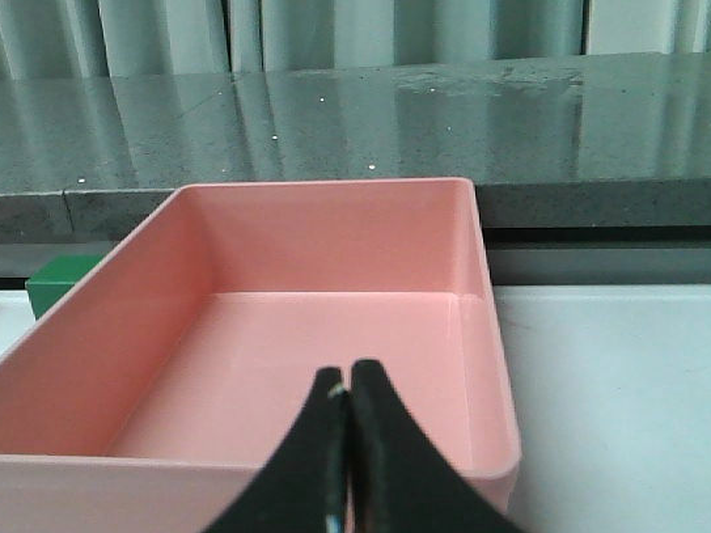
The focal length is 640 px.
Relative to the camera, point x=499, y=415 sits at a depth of 276 mm.
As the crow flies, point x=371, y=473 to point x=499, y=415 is 207 mm.
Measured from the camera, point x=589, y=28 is 1061 mm away.
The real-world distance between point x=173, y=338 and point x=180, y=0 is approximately 819 mm.
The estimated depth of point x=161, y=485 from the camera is 245 mm.
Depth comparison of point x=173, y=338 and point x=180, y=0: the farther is point x=180, y=0.
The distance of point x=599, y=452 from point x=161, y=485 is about 250 mm.
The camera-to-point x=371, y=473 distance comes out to 80 mm.
